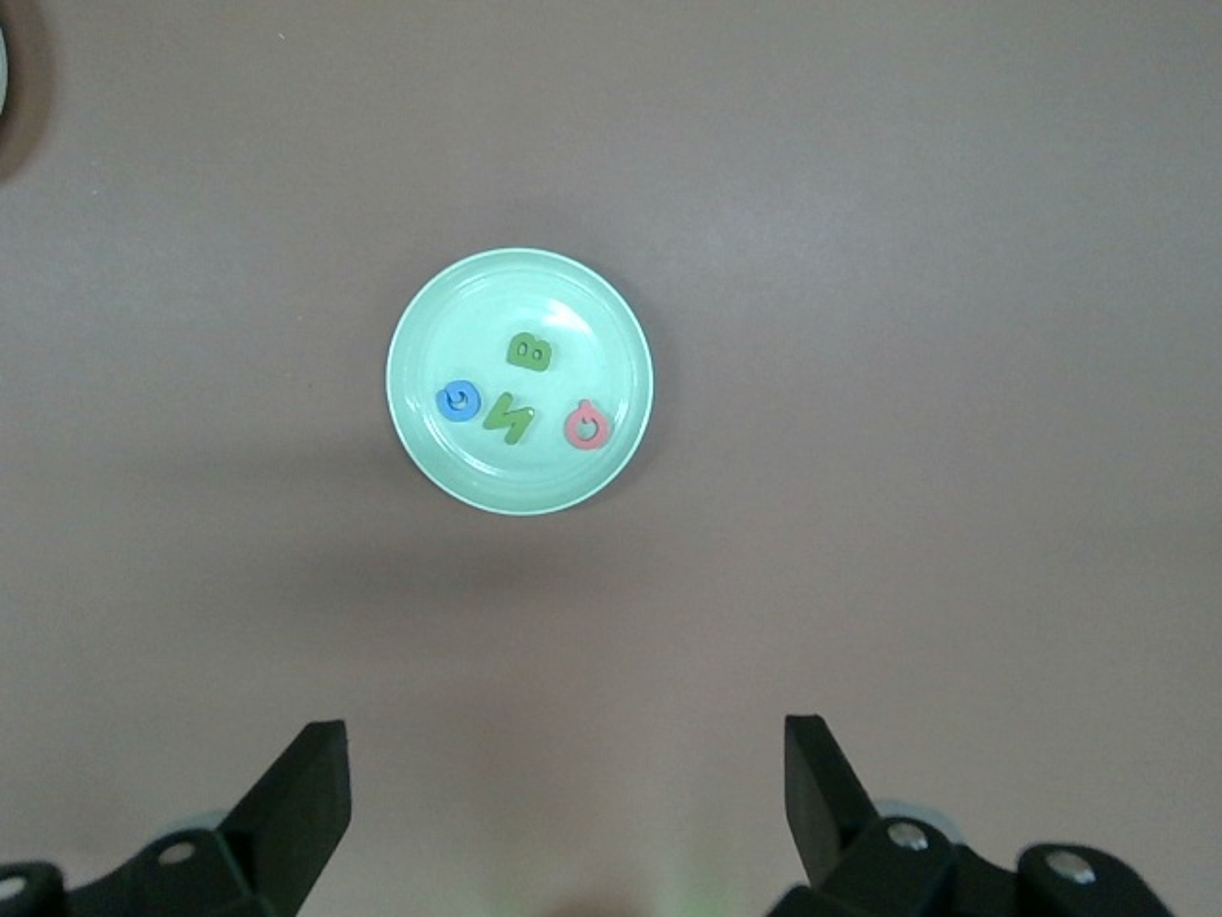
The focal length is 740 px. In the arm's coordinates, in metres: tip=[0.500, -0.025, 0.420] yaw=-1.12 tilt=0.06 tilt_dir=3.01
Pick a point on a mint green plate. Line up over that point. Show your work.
Mint green plate: at (520, 371)
Where the gripper would land: (612, 453)
Offset right in the picture ≈ -0.070 m
Offset up in the picture ≈ 0.062 m
Picture right, in the arm's axes = (cos(yaw), sin(yaw)) = (cos(-1.12), sin(-1.12)) = (0.436, -0.900)
Picture up, in the arm's axes = (-sin(yaw), cos(yaw)) = (0.900, 0.436)
Move = offset right × picture right + offset up × picture up = -0.070 × (0.436, -0.900) + 0.062 × (0.900, 0.436) = (0.025, 0.090) m
Target = tip + move = (0.500, -0.025) + (0.025, 0.090) = (0.525, 0.065) m
Length of the move = √(0.025² + 0.090²) = 0.093 m
Already lined up (within 0.02 m)? 0.093 ≥ 0.02, so no
